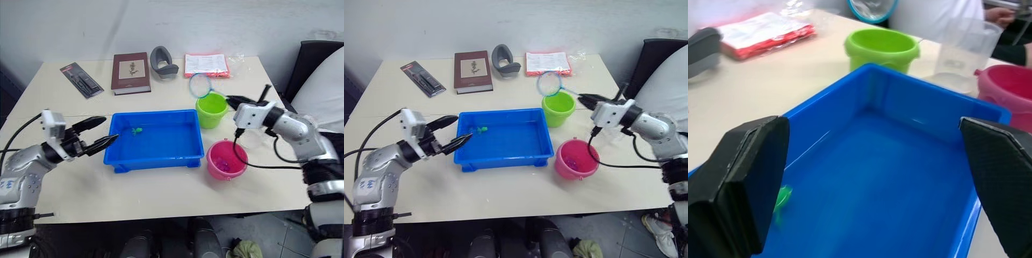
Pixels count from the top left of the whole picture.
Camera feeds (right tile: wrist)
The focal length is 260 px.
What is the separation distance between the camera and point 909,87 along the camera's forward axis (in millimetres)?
315

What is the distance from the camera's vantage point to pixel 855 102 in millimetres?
342

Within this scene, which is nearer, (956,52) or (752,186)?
(752,186)

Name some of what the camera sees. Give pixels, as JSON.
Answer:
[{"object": "clear cup", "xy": [964, 46]}]

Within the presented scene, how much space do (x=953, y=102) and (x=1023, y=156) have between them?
0.825 feet

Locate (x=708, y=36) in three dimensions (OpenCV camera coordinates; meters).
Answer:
(-0.231, -0.142, 0.387)

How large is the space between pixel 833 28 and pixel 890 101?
408 millimetres

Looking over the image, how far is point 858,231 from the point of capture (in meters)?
0.218

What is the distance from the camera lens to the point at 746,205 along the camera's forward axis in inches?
2.34

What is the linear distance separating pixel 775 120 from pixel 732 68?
0.457 meters

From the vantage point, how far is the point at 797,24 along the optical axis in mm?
601

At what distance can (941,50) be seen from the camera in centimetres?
44.5

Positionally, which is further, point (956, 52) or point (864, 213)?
point (956, 52)

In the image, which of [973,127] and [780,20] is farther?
[780,20]

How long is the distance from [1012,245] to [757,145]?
72 millimetres

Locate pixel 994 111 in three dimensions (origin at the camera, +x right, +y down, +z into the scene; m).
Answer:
(0.151, -0.020, 0.290)

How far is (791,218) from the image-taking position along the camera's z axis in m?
0.219

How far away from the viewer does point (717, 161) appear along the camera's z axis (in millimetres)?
60
